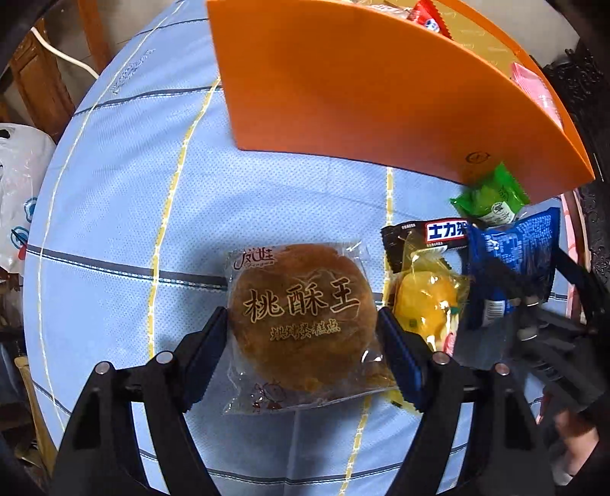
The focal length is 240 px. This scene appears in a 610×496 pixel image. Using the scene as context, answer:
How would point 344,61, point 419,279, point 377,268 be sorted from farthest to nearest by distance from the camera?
point 377,268, point 419,279, point 344,61

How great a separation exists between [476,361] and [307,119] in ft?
0.744

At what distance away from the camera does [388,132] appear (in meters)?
0.124

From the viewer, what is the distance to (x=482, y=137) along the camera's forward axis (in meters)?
0.104

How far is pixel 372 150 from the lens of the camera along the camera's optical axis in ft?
0.479

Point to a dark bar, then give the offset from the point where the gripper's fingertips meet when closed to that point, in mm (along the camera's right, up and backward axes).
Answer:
(427, 234), offset (88, 48, -18)

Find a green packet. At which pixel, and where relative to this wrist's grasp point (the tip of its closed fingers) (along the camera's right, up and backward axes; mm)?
(490,198), offset (154, 80, -13)

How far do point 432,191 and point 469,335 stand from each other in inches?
4.74

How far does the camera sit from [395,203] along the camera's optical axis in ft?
0.502

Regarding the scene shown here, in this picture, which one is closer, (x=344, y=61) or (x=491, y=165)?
(x=344, y=61)

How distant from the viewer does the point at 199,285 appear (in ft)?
0.428

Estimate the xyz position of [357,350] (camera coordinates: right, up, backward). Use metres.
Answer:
(0.022, -0.040, -0.089)

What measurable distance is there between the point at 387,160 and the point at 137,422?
0.923 ft

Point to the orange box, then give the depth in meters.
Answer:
[361, 87], 0.092 meters

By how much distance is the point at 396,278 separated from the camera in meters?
0.143

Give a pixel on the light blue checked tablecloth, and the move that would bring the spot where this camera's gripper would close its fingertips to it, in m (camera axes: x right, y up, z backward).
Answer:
(114,229), offset (-0.134, 0.053, 0.003)

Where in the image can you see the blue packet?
(514,251)

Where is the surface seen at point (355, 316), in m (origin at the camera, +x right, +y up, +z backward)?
(0.022, -0.026, -0.093)

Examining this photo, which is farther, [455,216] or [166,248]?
[455,216]

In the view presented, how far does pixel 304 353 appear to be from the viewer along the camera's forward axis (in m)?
0.088

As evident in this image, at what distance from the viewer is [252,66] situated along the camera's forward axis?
0.081 m

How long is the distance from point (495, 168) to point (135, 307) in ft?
0.943
